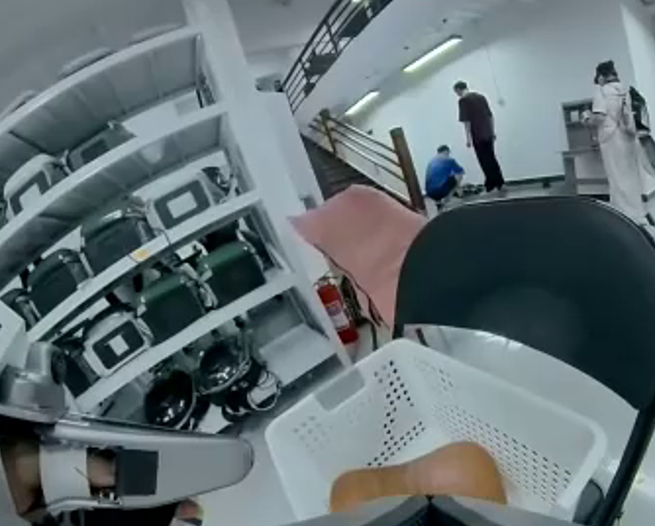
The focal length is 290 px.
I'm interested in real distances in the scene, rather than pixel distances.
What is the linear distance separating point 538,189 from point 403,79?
3233mm

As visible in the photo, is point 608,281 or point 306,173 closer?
point 608,281

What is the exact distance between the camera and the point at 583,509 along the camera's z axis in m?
0.20

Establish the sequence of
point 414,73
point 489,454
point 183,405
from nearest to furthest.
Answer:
point 489,454
point 183,405
point 414,73

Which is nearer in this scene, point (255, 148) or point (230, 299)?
point (230, 299)

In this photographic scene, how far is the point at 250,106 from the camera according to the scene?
1748 millimetres

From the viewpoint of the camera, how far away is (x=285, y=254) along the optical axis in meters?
1.84

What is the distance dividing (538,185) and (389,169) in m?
2.39

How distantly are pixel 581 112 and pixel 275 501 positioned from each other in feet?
14.86

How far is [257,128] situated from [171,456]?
1.89 metres

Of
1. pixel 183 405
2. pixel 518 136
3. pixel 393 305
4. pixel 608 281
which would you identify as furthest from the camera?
pixel 518 136

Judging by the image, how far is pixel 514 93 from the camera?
134.90 inches

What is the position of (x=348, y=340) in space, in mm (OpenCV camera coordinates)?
(118, 488, 1876)

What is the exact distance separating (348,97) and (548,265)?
6.45 metres

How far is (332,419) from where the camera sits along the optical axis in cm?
41.5

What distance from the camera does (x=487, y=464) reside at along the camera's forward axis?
0.987 feet

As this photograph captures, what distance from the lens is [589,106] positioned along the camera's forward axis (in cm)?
255.7

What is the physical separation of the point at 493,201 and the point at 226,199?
1.33m

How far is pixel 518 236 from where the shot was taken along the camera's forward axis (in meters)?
0.31

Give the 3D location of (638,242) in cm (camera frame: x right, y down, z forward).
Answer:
(27.1, -4.0, 17.9)

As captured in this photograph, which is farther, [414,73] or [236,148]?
[414,73]

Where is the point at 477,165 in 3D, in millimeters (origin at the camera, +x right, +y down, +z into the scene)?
(2210, -1637, 4317)

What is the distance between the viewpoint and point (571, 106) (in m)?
2.76
